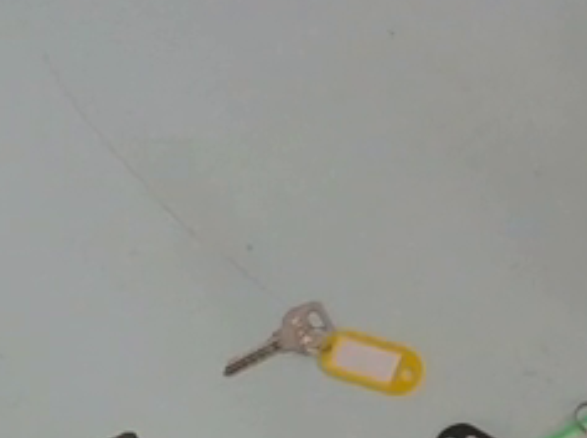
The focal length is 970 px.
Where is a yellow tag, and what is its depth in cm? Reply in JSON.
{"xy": [372, 362], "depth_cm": 42.6}
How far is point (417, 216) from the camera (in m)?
0.47
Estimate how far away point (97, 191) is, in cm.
50.4
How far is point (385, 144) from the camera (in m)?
0.49
